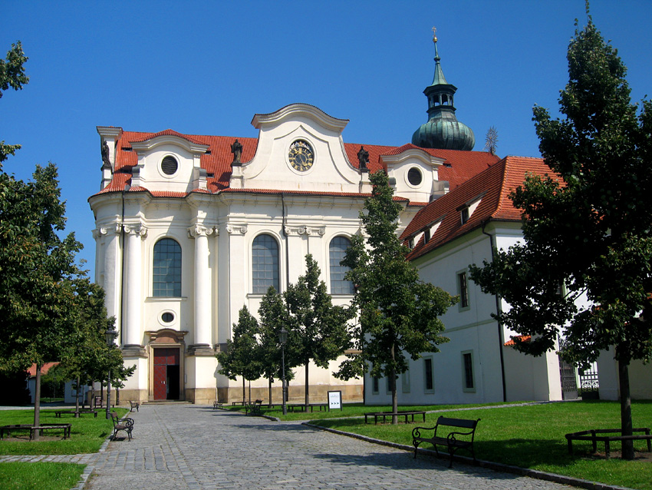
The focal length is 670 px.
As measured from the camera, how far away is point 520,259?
534 inches

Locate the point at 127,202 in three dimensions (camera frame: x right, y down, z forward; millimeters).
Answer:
(-14606, -3136, 49594)

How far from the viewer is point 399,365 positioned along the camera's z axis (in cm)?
2227

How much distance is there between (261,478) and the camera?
38.0ft

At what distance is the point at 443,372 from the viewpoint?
109ft

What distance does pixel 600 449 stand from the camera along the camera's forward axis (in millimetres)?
12672

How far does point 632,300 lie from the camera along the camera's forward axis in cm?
1187

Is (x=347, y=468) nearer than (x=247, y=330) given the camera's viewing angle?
Yes

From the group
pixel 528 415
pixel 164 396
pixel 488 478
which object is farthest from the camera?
pixel 164 396

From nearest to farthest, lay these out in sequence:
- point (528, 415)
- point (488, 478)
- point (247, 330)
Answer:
point (488, 478) < point (528, 415) < point (247, 330)

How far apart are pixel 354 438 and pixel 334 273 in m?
34.2

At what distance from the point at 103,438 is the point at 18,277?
9.17m

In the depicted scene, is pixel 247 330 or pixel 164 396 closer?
pixel 247 330

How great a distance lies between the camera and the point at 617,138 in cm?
1239

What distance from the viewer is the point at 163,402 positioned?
48.0m

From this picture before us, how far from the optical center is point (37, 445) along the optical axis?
17.1 m

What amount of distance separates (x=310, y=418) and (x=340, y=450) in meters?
11.0

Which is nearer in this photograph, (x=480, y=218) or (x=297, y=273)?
(x=480, y=218)

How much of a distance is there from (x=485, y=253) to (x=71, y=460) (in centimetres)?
1965

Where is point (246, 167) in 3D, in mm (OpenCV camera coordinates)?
(-6099, -5922, 51719)

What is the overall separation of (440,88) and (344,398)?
3921cm

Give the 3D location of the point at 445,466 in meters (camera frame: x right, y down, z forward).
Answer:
(2.29, 4.25, 12.93)

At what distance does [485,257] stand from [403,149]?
29206 mm
